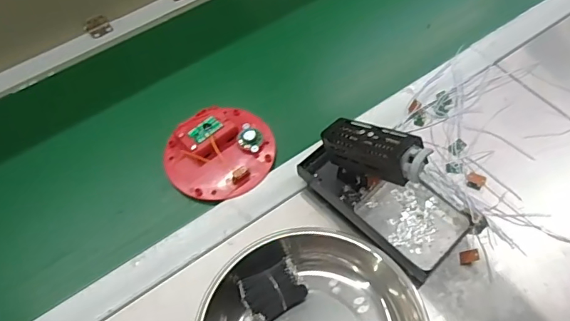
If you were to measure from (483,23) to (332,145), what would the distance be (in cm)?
181.5

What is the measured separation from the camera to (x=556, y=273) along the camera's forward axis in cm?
43.5

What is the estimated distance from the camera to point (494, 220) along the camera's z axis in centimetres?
46.6

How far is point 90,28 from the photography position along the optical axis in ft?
2.063

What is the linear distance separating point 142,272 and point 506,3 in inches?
79.18

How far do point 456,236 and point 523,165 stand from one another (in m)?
0.131

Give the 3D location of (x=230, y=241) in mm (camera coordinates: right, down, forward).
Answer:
(-55, 81, 468)

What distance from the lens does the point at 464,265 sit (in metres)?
0.446

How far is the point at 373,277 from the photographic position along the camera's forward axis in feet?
1.321

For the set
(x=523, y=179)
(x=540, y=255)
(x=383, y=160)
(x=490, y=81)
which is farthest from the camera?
(x=490, y=81)

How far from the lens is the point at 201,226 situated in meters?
0.479

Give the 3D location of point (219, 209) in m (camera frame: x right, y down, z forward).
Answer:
(-0.068, 0.051, 0.490)

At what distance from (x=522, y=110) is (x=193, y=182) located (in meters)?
0.386

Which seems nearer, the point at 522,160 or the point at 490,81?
the point at 522,160

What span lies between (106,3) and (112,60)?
0.418ft

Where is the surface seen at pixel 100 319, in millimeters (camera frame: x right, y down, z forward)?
(-170, 146, 430)

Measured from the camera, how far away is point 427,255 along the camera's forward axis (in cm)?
43.8

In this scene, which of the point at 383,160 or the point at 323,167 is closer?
the point at 383,160

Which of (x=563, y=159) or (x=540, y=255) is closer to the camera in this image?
(x=540, y=255)

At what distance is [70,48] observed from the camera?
625 millimetres

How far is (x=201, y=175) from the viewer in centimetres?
50.9

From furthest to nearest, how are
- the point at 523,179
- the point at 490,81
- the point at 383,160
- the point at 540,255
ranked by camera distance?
the point at 490,81
the point at 523,179
the point at 540,255
the point at 383,160
